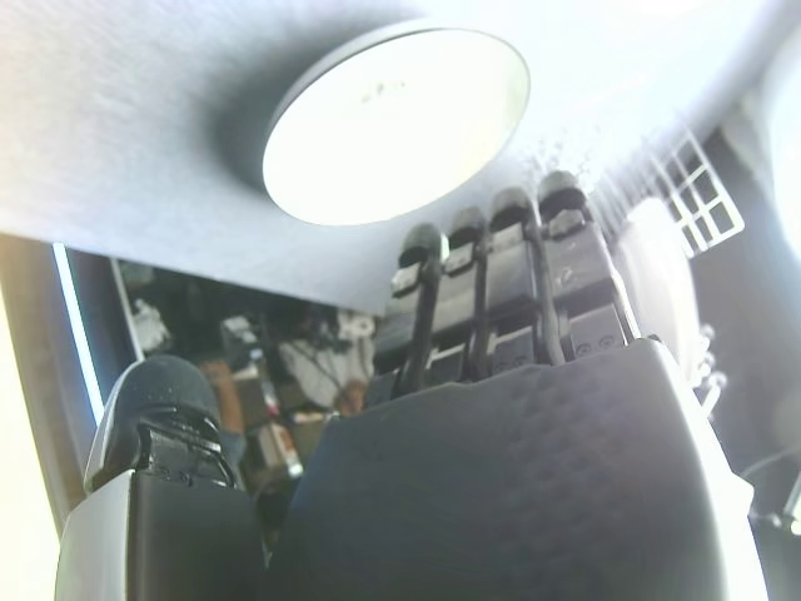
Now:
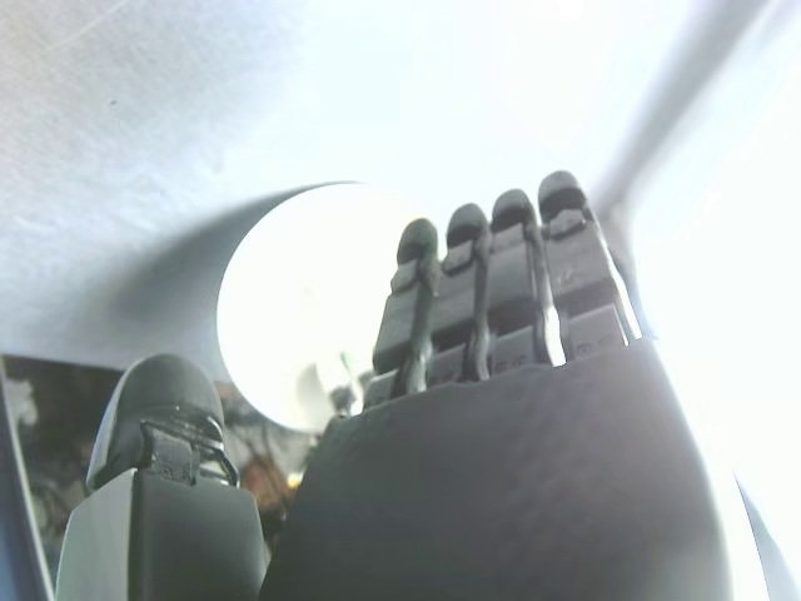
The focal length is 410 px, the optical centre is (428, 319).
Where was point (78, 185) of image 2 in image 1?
[149, 51]
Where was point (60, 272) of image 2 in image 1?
[147, 163]
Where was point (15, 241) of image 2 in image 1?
[99, 123]
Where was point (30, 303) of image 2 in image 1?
[125, 199]
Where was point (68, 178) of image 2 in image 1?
[137, 40]
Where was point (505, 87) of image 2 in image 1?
out of view
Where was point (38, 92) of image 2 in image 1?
out of view
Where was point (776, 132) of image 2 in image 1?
out of view
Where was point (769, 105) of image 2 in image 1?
out of view
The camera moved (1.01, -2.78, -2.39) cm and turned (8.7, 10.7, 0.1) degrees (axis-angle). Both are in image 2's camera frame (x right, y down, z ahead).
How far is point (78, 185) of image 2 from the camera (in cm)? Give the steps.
Same point in image 1: (149, 51)
Lens distortion: small
Corrected for the turn = (149, 51) rotated by (-8.7, -10.7, -0.1) degrees = (53, 100)
Parallax in y = 100 - 185 = -85 px
Pixels from centre = 100 - 319 = -219 px
Depth = (focal length * move down - pixels from centre * move ahead) / parallax = (410 * (-2.78) - (-219) * (-2.39)) / (-85) = (-1139.8 - 523.41) / (-85) = -1663.21 / (-85) = 19.6 cm
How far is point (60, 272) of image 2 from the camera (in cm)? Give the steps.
Same point in image 1: (147, 163)
Lens distortion: small
Corrected for the turn = (147, 163) rotated by (-8.7, -10.7, -0.1) degrees = (35, 213)
Parallax in y = 213 - 272 = -59 px
Pixels from centre = 213 - 319 = -106 px
Depth = (focal length * move down - pixels from centre * move ahead) / parallax = (410 * (-2.78) - (-106) * (-2.39)) / (-59) = (-1139.8 - 253.34) / (-59) = -1393.14 / (-59) = 23.6 cm
